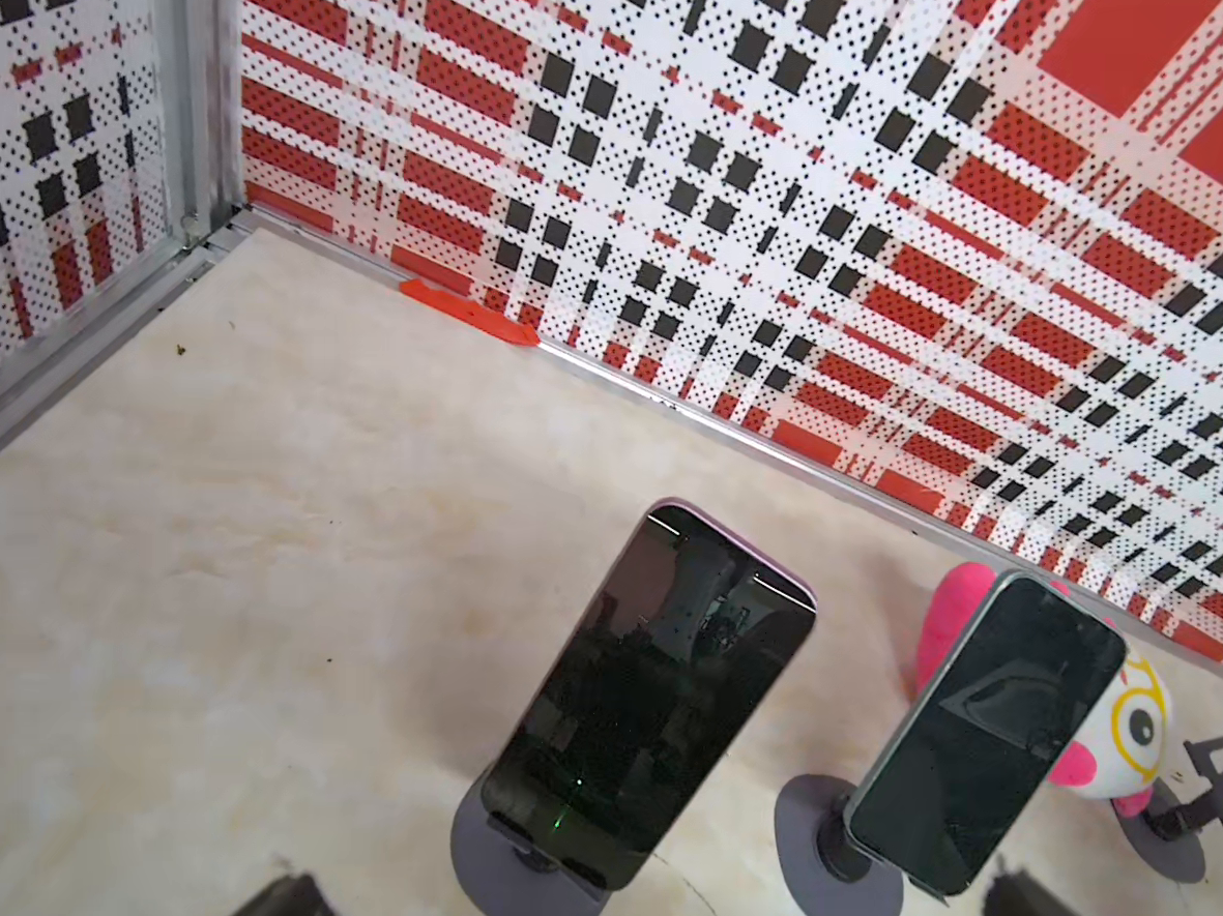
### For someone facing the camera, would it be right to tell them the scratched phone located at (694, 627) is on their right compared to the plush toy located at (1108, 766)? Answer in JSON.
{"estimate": "yes"}

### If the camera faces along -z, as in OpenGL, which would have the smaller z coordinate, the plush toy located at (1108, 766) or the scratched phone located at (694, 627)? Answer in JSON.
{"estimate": "the plush toy"}

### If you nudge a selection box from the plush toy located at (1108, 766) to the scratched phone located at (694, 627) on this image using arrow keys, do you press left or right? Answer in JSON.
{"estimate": "left"}

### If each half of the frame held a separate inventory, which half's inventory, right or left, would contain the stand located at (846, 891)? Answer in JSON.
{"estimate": "right"}

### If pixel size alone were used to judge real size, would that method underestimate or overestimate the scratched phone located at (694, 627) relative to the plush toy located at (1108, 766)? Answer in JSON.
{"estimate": "overestimate"}

